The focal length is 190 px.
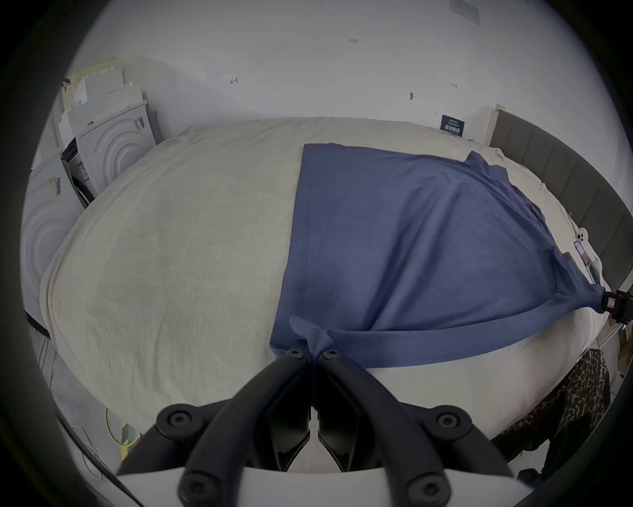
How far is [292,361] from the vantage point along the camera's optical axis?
0.082 meters

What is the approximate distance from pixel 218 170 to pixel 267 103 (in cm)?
82.1

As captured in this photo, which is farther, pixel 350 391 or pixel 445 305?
pixel 445 305

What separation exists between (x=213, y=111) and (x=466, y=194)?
1303mm

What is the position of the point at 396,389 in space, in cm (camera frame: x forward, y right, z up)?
(12.0, 6.4, -10.8)

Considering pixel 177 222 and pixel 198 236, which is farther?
pixel 177 222

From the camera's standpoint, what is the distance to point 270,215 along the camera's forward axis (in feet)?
0.812

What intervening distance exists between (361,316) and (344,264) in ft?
0.179

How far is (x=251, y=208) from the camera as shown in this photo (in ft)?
0.850

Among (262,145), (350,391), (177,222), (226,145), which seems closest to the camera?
(350,391)

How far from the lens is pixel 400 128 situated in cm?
69.0

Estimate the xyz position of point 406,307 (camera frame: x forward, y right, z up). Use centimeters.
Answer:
(15.6, 8.1, -4.8)

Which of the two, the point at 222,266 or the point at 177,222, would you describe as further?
the point at 177,222

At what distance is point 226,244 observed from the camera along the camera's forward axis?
0.214 meters

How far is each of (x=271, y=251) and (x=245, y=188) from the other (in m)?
0.154

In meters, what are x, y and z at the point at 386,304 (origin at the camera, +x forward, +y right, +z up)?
(0.160, 0.062, -0.045)

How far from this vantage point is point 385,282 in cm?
17.4

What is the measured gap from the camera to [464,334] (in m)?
0.133

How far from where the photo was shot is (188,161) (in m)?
0.428

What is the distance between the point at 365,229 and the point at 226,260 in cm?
16.1

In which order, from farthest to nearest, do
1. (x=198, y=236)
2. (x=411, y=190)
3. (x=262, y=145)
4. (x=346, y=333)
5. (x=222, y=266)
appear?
(x=262, y=145), (x=411, y=190), (x=198, y=236), (x=222, y=266), (x=346, y=333)

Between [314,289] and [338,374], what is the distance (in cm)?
10.0

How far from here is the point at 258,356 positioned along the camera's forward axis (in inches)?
5.23
